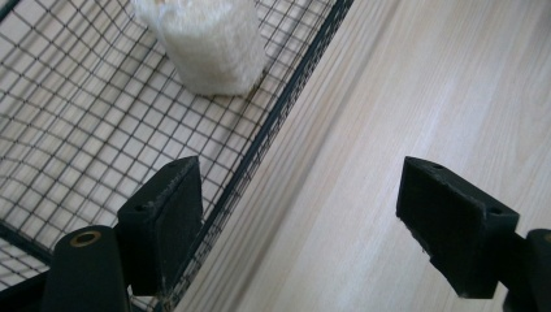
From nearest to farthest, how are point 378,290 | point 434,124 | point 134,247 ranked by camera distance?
point 134,247 < point 378,290 < point 434,124

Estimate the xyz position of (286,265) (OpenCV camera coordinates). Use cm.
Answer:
(0.7, 7.5, 19.3)

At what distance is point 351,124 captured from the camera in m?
0.21

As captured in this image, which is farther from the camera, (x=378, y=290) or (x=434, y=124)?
(x=434, y=124)

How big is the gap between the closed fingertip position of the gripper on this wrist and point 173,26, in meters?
0.09

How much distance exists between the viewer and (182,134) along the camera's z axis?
0.684 feet

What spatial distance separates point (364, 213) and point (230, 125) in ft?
0.38

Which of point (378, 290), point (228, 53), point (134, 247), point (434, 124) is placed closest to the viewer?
point (134, 247)

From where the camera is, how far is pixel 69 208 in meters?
0.19

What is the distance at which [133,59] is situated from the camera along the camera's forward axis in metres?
0.22

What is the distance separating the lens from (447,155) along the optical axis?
213 mm

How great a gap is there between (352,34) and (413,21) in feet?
0.18

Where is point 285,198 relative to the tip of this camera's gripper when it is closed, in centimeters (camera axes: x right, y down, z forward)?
(-0.3, 2.3, 8.9)

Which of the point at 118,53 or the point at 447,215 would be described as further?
the point at 118,53

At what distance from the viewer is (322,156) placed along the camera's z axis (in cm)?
21.0

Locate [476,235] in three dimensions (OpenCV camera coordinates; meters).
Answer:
(0.048, 0.019, 0.066)

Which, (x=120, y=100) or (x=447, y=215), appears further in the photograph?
(x=120, y=100)

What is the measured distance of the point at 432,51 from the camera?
23.0cm

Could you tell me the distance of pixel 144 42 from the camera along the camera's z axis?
22.2 centimetres

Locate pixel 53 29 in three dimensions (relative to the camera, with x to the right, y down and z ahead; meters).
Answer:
(-0.176, -0.101, 0.222)

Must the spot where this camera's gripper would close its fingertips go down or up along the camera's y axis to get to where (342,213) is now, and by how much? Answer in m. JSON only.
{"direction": "down", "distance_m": 0.034}

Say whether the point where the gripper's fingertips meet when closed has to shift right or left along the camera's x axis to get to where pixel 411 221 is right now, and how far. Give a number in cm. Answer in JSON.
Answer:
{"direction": "right", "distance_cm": 3.5}

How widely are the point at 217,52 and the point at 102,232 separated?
0.362 ft

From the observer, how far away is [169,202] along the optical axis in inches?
2.86

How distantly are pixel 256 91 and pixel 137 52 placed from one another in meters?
0.10

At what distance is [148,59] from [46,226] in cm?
14.0

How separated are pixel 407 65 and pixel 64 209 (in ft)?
0.91
